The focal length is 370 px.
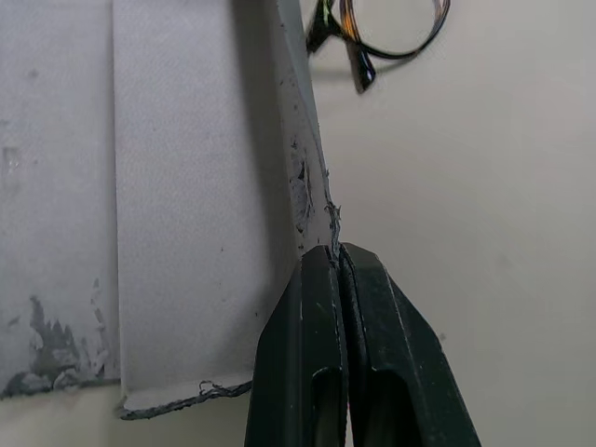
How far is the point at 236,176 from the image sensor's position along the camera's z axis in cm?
11.7

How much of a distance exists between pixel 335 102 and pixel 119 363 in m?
0.104

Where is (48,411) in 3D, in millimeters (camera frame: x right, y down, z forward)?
(-69, 52, 102)

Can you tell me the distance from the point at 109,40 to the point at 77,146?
41 mm

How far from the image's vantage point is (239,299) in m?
0.106

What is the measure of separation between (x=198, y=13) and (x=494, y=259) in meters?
0.130

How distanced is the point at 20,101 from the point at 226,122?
0.229 feet

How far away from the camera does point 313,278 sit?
75 millimetres

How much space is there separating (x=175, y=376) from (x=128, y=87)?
0.095 m

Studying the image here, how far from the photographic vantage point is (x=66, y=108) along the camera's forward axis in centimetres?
12.3

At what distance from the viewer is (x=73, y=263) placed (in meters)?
0.111

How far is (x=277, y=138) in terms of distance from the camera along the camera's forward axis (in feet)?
0.401

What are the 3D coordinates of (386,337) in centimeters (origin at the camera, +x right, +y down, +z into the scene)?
(1.5, 1.9, 6.2)

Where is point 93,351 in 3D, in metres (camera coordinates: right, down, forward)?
(-0.057, 0.036, 0.103)

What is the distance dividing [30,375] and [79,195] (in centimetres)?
5.4

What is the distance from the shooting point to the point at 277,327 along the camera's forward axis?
6.6 centimetres

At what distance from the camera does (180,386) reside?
0.324 ft

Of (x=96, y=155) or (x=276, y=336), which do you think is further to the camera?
(x=96, y=155)

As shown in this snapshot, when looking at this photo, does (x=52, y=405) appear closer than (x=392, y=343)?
No

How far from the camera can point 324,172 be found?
0.096 m

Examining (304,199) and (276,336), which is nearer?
(276,336)
